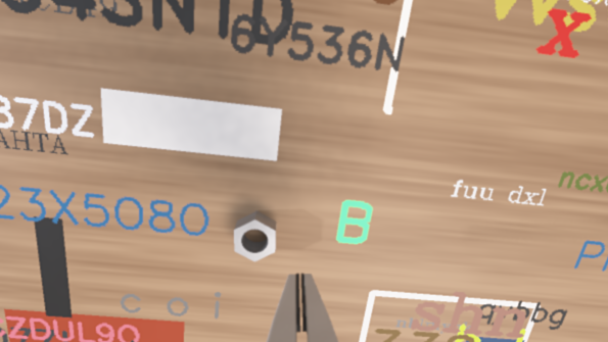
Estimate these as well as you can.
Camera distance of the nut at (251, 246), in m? The nut at (251, 246) sits about 0.156 meters away.
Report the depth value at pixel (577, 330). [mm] Pixel (577, 330) sits about 188 millimeters away.
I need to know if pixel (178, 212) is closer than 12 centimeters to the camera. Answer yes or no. No.
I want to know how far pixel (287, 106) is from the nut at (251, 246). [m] 0.070 meters or so.
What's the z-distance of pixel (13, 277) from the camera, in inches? That's 6.3 inches.
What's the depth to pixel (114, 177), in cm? Maybe 14.8 centimeters.
